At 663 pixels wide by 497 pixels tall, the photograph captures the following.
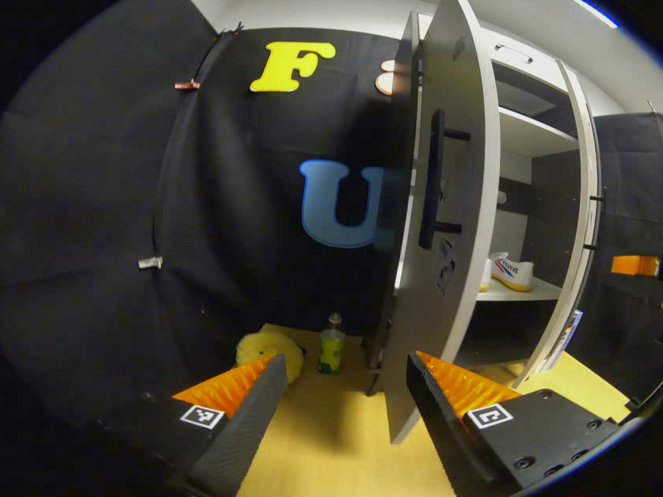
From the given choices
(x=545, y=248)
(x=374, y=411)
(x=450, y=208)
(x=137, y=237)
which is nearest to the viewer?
(x=450, y=208)

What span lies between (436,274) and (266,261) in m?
0.647

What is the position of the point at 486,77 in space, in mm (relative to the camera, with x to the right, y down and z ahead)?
(141, -180, 149)

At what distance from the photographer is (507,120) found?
424 mm

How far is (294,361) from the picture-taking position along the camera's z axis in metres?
0.539

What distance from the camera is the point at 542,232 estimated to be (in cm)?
57.1

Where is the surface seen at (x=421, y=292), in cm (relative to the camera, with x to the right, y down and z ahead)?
(11.7, 6.7, 31.5)

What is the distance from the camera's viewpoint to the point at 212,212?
2.589 feet

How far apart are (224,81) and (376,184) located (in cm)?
73.9

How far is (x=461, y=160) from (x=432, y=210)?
0.238ft

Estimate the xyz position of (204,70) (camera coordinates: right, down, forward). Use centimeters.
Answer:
(-52.5, -79.7, 66.7)

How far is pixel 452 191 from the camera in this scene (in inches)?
9.28

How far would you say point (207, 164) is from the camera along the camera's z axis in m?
0.759

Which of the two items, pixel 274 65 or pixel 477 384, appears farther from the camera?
pixel 274 65

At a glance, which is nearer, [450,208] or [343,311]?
[450,208]

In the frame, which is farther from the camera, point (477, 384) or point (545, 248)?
point (545, 248)

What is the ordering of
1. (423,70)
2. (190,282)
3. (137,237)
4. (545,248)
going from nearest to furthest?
(423,70)
(545,248)
(137,237)
(190,282)

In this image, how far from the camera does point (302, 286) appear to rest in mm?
834

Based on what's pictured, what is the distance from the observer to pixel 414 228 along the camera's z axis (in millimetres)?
382

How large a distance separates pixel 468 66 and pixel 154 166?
892 millimetres

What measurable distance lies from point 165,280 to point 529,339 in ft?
3.995

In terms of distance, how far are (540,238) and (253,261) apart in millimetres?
936

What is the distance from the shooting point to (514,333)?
57.7 cm
